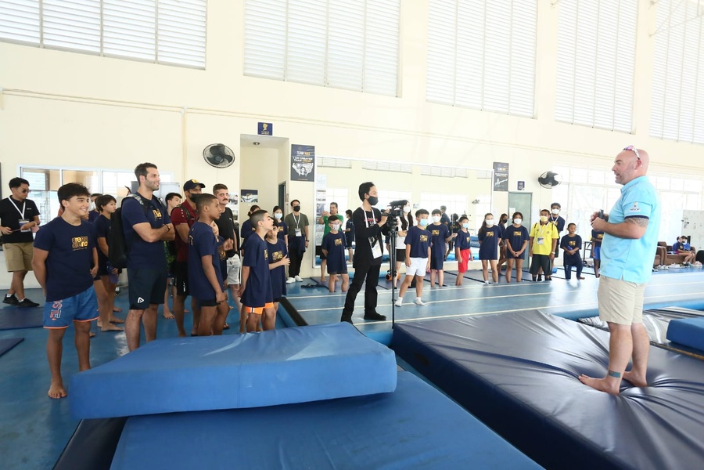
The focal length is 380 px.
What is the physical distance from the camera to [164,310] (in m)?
5.11

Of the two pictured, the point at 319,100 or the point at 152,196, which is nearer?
the point at 152,196

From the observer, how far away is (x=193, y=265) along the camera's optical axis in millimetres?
3324

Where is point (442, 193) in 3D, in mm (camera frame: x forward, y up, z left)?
(12281, 1340, -2948)

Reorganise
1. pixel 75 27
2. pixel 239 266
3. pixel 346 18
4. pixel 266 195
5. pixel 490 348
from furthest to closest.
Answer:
pixel 266 195 > pixel 346 18 > pixel 75 27 > pixel 239 266 > pixel 490 348

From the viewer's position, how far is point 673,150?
12.4 m

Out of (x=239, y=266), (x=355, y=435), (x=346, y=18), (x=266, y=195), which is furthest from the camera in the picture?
(x=266, y=195)

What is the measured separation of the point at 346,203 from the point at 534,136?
5677mm

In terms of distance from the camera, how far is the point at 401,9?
346 inches

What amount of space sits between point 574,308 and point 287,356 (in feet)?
15.8

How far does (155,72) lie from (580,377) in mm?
7940

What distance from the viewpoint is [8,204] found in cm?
515

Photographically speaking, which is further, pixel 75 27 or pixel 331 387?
pixel 75 27

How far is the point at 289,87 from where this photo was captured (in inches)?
314

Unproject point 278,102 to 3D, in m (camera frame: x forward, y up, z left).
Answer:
(7.91, 2.79, 1.54)

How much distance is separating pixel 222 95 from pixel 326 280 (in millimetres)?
4244

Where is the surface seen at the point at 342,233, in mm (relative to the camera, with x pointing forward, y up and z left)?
(6637, 34, 172)

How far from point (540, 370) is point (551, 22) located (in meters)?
11.0

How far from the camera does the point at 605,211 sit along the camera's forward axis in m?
11.6

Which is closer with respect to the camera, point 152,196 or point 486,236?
point 152,196

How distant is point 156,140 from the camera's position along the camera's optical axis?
23.2 feet

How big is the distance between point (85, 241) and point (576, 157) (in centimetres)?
1194

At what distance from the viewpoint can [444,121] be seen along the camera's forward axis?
30.6 ft
